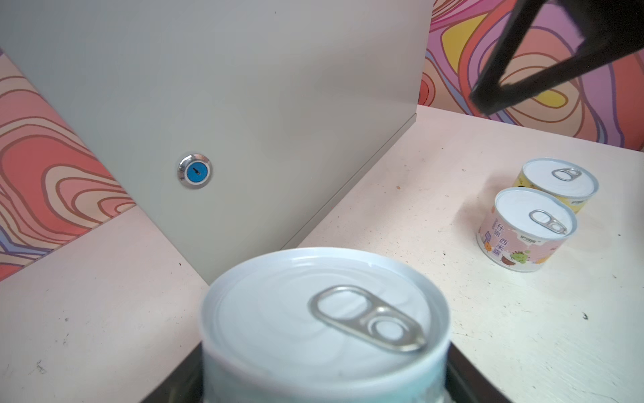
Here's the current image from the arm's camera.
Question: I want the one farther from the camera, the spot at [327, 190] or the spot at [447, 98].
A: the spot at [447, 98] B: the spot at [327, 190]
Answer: A

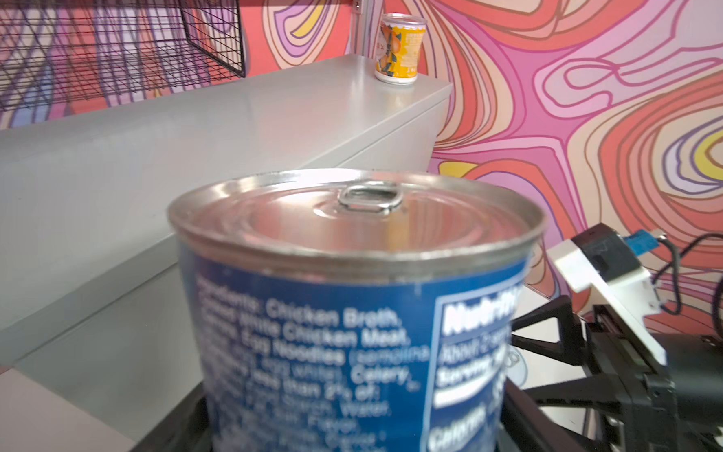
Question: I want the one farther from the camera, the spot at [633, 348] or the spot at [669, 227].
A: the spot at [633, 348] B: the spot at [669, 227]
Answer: B

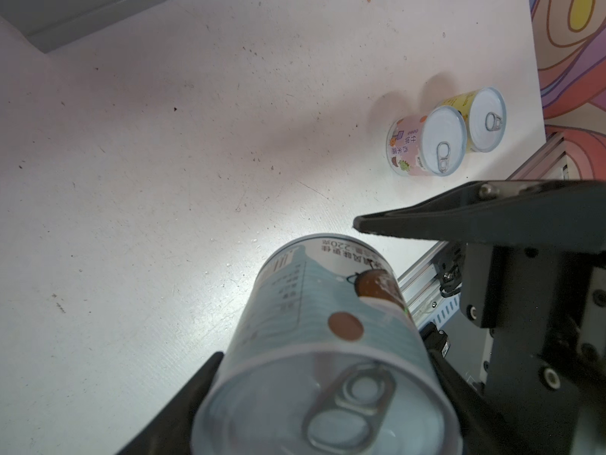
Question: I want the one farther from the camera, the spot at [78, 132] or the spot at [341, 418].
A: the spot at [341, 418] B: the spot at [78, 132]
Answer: B

